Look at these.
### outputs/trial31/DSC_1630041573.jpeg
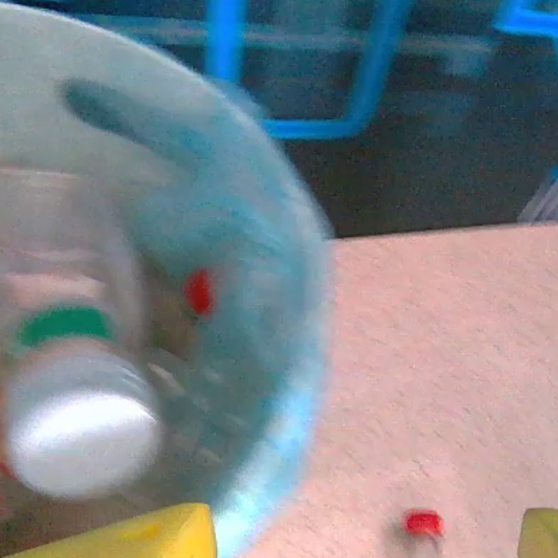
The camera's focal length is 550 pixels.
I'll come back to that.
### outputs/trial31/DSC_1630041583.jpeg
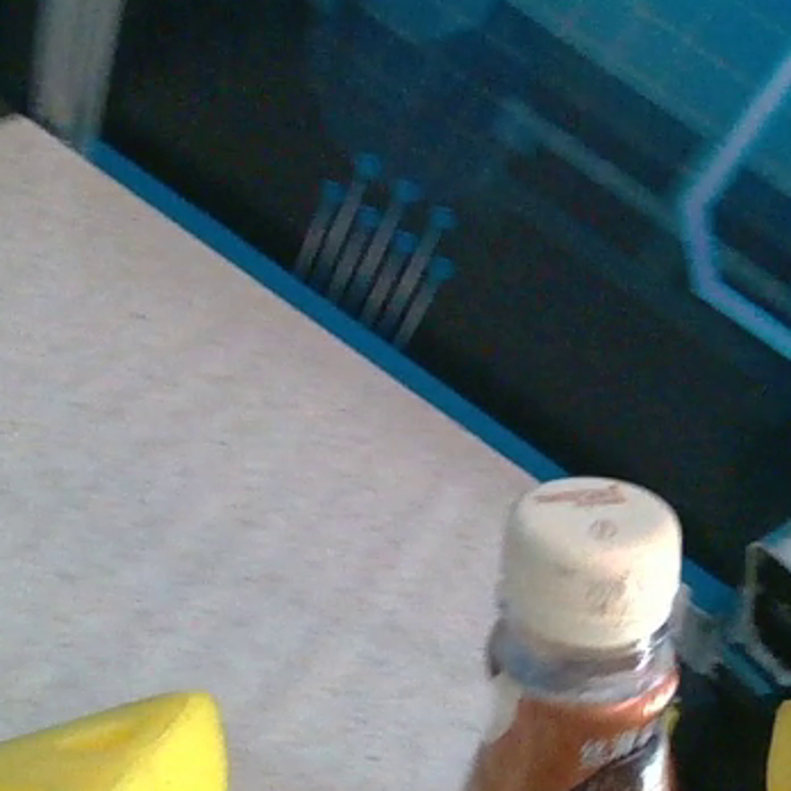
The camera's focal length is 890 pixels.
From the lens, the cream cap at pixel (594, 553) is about 14.8 centimetres away.
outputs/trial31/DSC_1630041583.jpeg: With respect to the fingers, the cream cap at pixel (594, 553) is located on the right.
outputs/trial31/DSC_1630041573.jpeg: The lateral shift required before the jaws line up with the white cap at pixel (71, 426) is 8.0 centimetres left.
